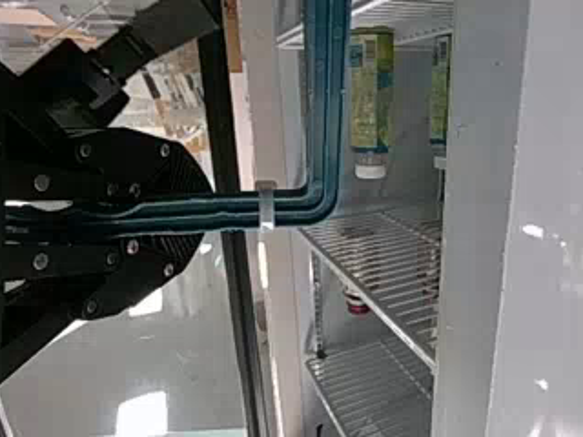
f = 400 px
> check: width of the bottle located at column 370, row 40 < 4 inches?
Yes
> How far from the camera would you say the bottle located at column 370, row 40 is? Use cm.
Approx. 45.5 centimetres
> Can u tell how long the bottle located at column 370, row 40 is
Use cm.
Approx. 17.8 centimetres
